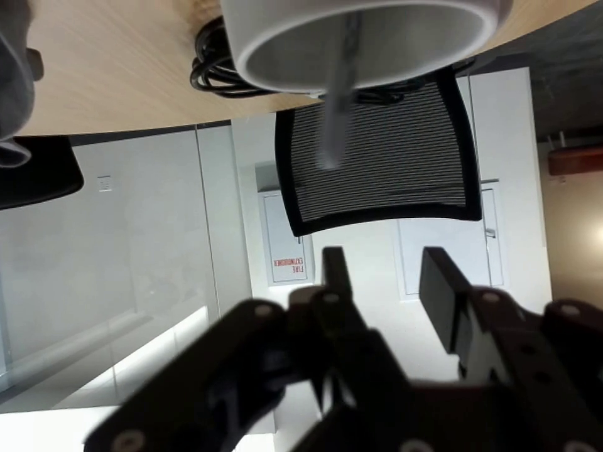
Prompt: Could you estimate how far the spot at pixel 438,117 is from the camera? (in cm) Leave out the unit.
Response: 103

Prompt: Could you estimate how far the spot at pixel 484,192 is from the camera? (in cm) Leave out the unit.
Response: 354

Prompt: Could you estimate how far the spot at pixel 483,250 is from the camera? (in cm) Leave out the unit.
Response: 352

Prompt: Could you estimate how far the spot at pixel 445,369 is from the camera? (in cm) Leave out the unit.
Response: 358

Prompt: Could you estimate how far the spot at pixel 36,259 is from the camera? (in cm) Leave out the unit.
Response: 423

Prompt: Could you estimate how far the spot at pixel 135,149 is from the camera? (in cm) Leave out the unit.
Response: 413

